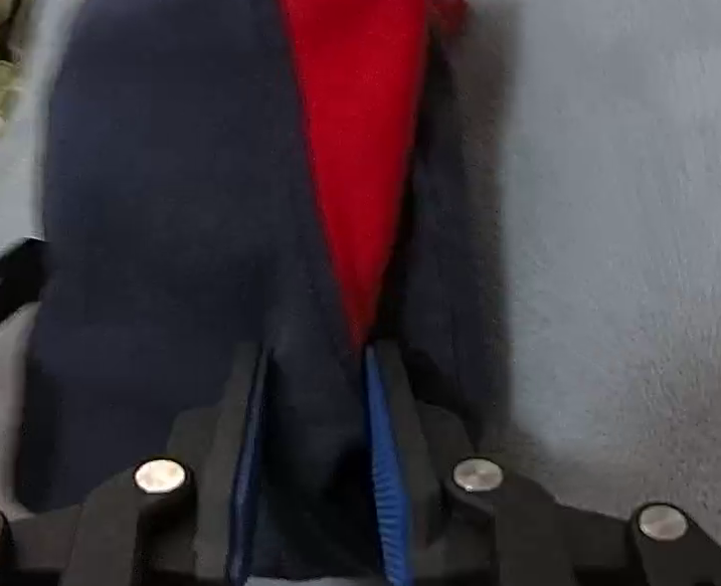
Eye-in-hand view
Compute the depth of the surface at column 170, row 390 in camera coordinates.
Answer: 146 mm.
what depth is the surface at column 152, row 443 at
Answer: 148 mm.
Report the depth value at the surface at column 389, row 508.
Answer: 88 mm.
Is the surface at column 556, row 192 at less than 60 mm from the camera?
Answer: No.
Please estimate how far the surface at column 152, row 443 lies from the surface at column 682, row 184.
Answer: 142 mm.
